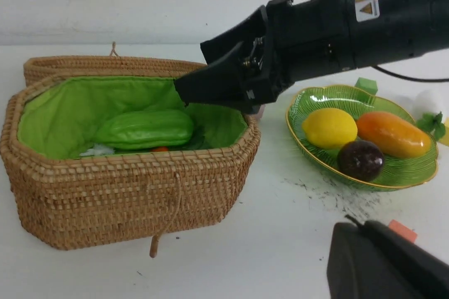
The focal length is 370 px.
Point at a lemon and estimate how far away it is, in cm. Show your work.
Location: (328, 125)
Opposite edges: (307, 139), (352, 117)
Size in pixels = √((352 - 307)² + (139 - 117)²) = 50 px
Physical size ≈ 7.5 cm
Depth = focal length · physical size / size in pixels = 370 · 7.5 / 50 = 55.5 cm
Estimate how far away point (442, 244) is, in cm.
50.0
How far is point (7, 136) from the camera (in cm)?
35.5
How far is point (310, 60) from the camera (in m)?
0.29
